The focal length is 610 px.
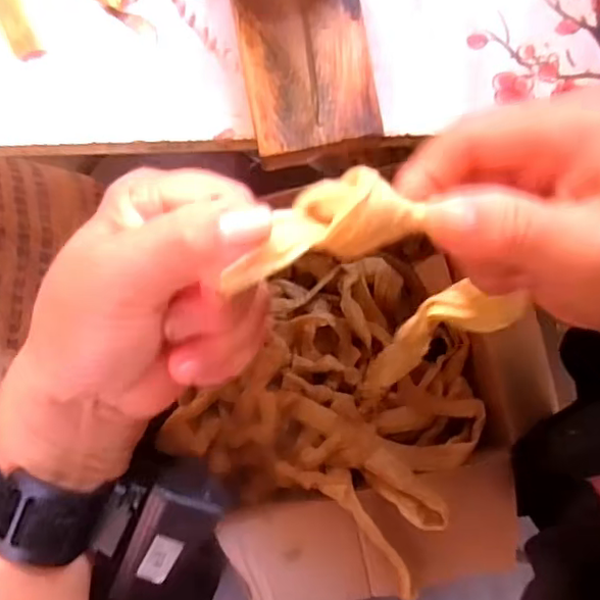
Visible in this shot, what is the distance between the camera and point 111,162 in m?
0.748

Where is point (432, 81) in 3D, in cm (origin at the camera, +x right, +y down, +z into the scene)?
(6.5, -10.8, 33.7)

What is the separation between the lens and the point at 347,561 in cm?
58.9

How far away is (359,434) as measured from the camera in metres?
0.592

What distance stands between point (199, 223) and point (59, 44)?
0.208 m

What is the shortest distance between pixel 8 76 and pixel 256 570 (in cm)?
46.4

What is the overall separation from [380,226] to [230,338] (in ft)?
0.212

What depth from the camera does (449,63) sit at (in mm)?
341

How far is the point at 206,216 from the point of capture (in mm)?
190

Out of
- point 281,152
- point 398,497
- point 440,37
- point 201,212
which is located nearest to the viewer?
point 201,212

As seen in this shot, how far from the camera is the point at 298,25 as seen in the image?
0.324 meters

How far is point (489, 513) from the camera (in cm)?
56.8

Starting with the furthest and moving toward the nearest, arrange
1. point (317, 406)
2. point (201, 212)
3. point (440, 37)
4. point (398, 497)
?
point (317, 406), point (398, 497), point (440, 37), point (201, 212)

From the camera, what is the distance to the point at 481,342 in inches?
23.86

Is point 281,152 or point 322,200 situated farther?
point 281,152

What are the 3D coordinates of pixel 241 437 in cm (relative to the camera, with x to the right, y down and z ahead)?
(-6.0, 14.1, 60.3)

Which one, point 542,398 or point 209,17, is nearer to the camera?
point 209,17

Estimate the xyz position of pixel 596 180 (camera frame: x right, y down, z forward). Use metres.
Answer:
(0.093, -0.036, 0.211)

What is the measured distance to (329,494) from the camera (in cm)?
56.2

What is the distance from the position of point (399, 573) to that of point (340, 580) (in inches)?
2.36

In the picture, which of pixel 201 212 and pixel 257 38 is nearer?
pixel 201 212

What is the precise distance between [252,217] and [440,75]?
189 mm

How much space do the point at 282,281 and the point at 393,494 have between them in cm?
26.6
